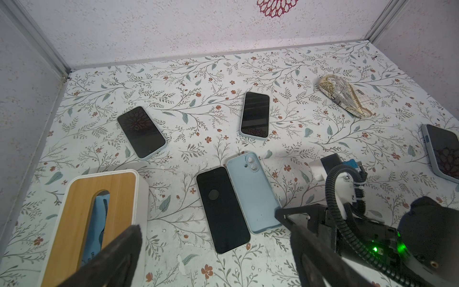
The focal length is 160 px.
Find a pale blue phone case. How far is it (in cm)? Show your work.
Location: (259, 203)
Edges: (237, 198), (271, 186)
Apparent span = sqrt((271 - 237)^2 + (198 - 186)^2) = 36 px
Physical span ≈ 7.7 cm
Distance = focal length * physical span / apparent span = 160 * 7.7 / 36 = 34.2 cm
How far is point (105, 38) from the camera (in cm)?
50.8
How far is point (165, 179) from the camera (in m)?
0.351
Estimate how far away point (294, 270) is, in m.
0.279
